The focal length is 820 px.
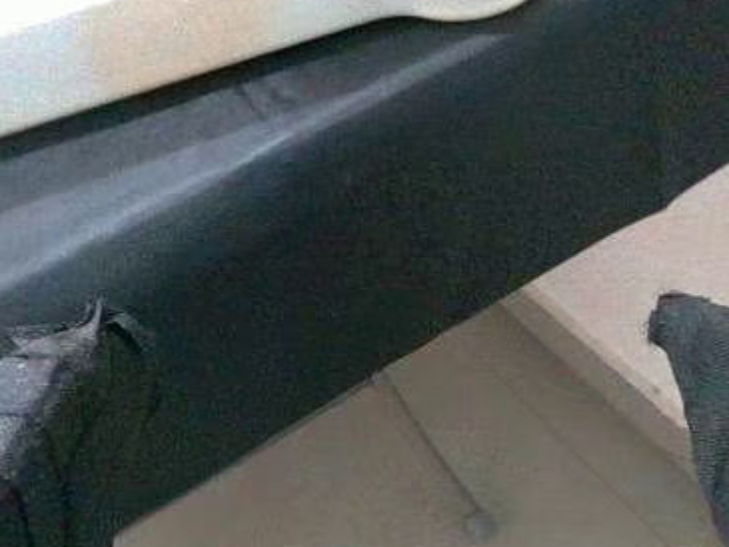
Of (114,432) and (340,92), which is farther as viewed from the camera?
(340,92)

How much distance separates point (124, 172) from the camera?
0.214 m

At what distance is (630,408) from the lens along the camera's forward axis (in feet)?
2.902

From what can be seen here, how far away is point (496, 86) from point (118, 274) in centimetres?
11.9

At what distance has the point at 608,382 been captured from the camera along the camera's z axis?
902 mm

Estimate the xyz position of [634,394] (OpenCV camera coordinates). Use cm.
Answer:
(29.1, 13.1, 88.4)

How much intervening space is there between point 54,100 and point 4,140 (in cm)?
2.2

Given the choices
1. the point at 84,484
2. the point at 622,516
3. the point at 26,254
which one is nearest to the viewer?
the point at 84,484

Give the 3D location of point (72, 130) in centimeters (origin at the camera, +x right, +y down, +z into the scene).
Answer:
(-8.4, -4.1, 23.0)

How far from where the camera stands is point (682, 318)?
10.0 centimetres

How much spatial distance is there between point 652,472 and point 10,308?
78.2cm

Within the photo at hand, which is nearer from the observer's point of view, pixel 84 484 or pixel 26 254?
pixel 84 484

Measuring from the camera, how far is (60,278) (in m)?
0.200

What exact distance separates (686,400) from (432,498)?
2.620 feet

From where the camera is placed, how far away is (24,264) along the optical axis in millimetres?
199

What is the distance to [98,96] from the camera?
22.7 cm

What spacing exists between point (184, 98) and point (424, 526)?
0.705m

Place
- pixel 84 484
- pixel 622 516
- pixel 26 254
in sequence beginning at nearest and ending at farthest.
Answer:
pixel 84 484
pixel 26 254
pixel 622 516

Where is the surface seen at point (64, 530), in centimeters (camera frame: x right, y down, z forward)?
(-2.8, 2.4, 7.6)

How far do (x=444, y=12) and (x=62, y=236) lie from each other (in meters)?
0.120

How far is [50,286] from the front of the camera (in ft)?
0.654

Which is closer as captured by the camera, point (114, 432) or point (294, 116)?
point (114, 432)

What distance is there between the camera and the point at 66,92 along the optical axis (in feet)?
0.736
